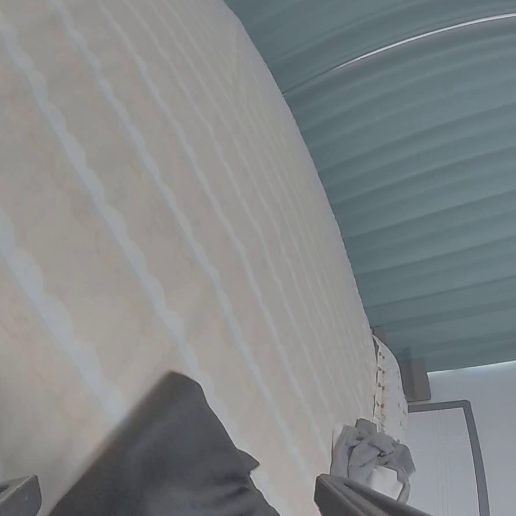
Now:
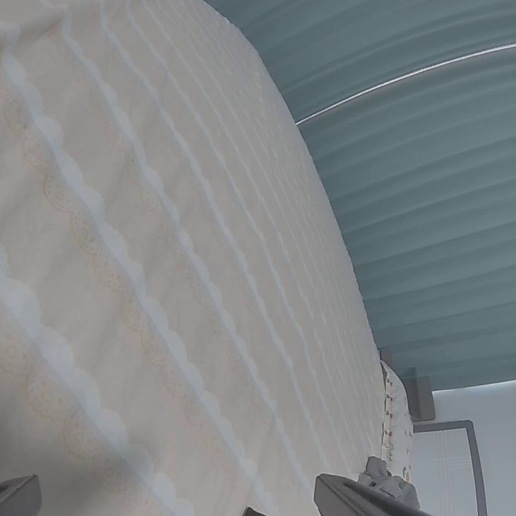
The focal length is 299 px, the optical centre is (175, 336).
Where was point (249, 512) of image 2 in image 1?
[168, 371]
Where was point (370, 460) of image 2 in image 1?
[359, 421]
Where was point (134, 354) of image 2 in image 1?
[19, 128]
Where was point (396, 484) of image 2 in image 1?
[388, 442]
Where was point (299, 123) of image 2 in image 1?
[286, 92]
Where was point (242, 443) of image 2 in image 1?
[160, 281]
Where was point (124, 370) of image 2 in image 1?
[3, 135]
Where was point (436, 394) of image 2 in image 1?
[431, 375]
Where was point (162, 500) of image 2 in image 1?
[21, 278]
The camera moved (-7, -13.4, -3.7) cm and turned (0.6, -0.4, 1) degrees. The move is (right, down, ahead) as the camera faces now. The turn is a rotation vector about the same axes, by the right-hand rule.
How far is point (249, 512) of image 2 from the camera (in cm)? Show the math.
Same point in image 1: (168, 371)
Lens distortion: too large to triangulate
Depth by eye ≈ 24.6 cm
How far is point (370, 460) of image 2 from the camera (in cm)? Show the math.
Same point in image 1: (359, 421)
Lens distortion: too large to triangulate
Depth by eye ≈ 71.7 cm
